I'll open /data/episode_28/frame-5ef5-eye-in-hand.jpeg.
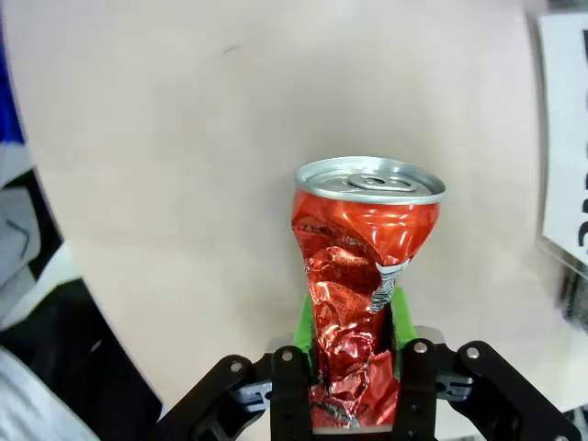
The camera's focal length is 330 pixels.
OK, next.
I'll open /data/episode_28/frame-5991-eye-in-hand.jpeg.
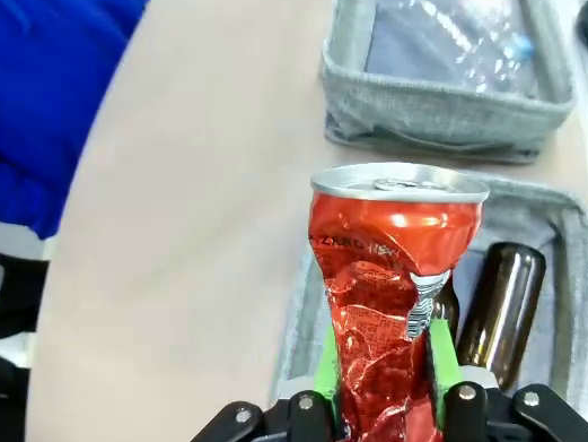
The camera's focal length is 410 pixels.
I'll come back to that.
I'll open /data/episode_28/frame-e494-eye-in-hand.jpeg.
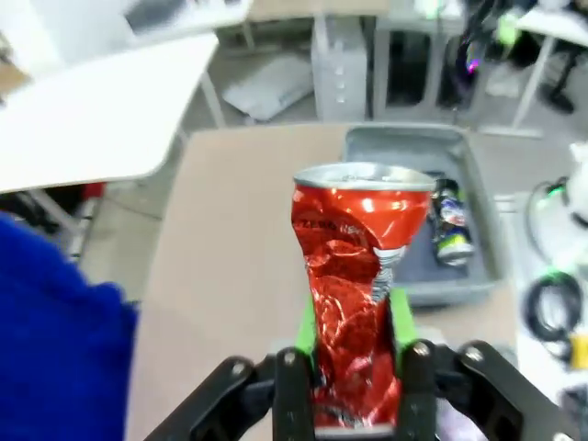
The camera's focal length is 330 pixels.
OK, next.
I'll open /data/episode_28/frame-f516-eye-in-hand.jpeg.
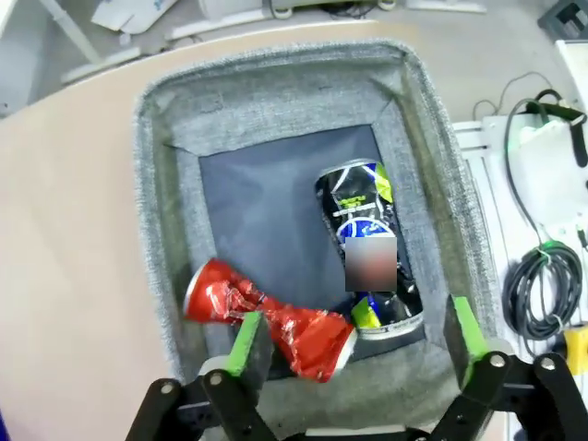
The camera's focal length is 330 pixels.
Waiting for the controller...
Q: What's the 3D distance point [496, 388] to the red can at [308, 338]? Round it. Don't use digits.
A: Six inches.
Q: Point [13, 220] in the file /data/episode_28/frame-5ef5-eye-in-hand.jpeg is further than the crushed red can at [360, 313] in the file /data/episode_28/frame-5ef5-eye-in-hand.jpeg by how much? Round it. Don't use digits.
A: Twenty inches.
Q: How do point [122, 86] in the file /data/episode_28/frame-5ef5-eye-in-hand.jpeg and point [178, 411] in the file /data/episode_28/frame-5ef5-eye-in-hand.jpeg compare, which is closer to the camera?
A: Point [178, 411] in the file /data/episode_28/frame-5ef5-eye-in-hand.jpeg.
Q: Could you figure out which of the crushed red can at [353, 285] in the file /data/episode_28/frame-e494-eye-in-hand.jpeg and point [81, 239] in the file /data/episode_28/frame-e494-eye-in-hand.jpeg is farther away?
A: Point [81, 239] in the file /data/episode_28/frame-e494-eye-in-hand.jpeg.
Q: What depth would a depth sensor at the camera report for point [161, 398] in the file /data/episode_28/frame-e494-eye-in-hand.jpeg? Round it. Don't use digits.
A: Seventeen inches.
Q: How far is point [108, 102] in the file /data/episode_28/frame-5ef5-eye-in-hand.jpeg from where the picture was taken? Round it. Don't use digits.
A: Six inches.
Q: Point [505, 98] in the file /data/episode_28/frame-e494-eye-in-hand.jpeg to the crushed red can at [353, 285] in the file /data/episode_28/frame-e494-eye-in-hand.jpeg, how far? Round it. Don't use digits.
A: Eighty-five inches.
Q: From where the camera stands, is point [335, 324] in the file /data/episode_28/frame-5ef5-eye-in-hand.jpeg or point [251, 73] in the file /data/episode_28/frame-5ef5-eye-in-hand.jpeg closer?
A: Point [335, 324] in the file /data/episode_28/frame-5ef5-eye-in-hand.jpeg.
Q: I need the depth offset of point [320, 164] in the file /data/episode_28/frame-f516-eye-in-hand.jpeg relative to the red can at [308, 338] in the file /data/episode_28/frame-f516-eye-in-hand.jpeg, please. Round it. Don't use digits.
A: Three inches.
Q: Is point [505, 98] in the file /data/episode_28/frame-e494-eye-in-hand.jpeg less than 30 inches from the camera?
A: No.
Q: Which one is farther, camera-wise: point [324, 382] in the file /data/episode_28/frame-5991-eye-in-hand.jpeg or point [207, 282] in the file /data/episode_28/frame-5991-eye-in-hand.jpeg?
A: Point [207, 282] in the file /data/episode_28/frame-5991-eye-in-hand.jpeg.
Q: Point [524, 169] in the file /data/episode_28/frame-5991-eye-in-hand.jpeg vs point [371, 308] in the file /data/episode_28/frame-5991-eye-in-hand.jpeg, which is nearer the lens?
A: Point [371, 308] in the file /data/episode_28/frame-5991-eye-in-hand.jpeg.
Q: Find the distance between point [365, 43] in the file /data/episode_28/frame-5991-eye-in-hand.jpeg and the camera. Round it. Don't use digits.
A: Sixteen inches.
